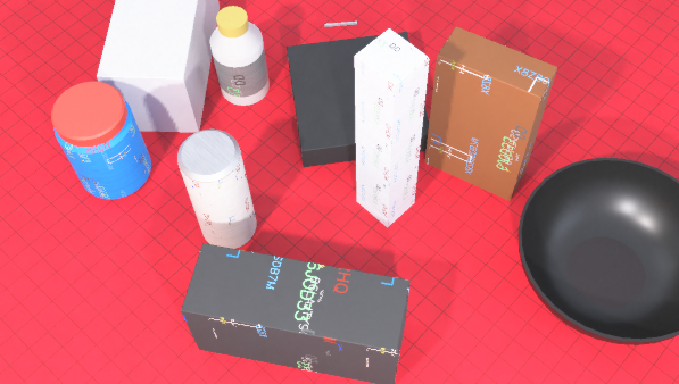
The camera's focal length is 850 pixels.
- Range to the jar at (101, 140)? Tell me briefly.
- About 760mm from the camera.
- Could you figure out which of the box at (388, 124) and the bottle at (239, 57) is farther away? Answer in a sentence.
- My answer is the bottle.
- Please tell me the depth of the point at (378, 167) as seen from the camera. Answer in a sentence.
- That's 745mm.
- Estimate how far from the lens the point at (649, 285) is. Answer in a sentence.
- It's about 779mm away.
